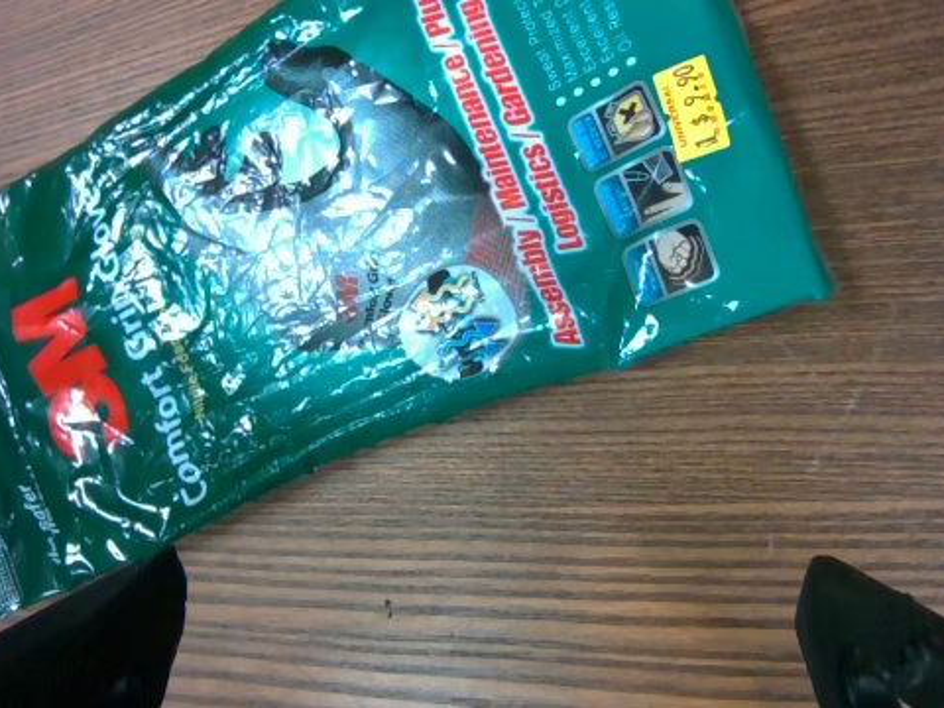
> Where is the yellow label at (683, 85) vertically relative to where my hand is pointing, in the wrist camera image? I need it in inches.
About 2.6 in up.
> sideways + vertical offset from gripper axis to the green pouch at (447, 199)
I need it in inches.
Correction is 0.5 in left and 1.5 in up.
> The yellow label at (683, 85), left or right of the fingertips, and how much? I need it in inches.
From here, 1.7 in right.
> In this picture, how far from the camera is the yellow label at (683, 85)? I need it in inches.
Its depth is about 5.6 in.
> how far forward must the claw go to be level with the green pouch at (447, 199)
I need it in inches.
3.7 in ahead.
